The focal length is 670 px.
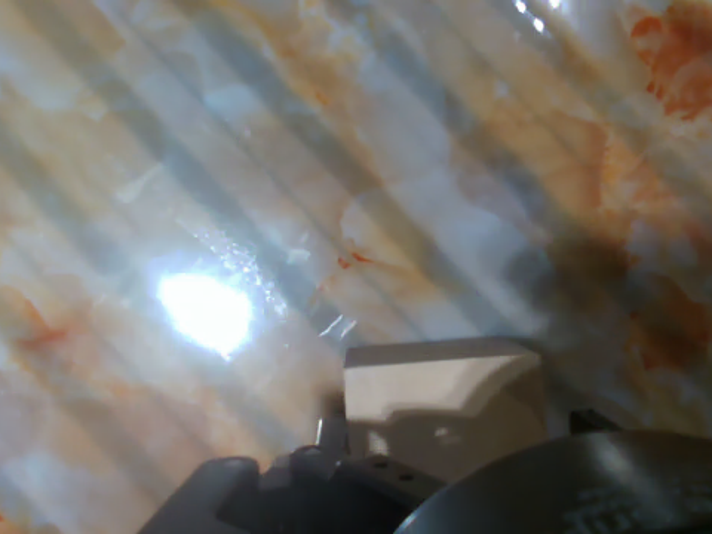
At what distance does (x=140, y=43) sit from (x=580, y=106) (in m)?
0.172

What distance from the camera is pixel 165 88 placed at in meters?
0.258

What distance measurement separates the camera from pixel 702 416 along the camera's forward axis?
25.5 cm

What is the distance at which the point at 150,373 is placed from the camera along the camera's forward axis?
255 millimetres

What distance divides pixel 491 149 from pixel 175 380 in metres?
0.150

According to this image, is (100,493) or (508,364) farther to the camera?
(100,493)

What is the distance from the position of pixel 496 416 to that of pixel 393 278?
0.077 m

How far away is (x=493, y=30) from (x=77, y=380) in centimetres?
20.9

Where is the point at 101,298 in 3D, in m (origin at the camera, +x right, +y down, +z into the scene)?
(-0.097, 0.012, 0.255)

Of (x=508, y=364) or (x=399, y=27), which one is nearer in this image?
(x=508, y=364)

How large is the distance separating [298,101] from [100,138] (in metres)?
0.078

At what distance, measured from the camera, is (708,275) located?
0.258 meters

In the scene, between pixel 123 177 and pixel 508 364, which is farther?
pixel 123 177

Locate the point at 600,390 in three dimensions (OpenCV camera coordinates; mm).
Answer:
(92, 47, 256)

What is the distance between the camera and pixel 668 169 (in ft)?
0.854

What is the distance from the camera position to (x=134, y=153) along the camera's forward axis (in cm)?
25.7

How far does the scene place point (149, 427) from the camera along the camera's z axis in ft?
0.834

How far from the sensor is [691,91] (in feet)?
0.862

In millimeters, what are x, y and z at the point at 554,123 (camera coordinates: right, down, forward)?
(76, -55, 260)

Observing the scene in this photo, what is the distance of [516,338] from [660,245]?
65mm

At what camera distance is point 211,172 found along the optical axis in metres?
0.257
